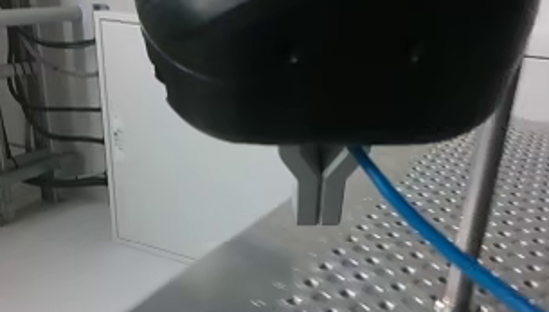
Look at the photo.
range offset the surface at (458, 183) behind the surface at (524, 273): 5.4 inches
sensor-to-upright post at (477, 215) distance: 9.2 inches
the surface at (74, 118) z-depth: 76.2 inches
camera range to the surface at (173, 267): 63.3 inches
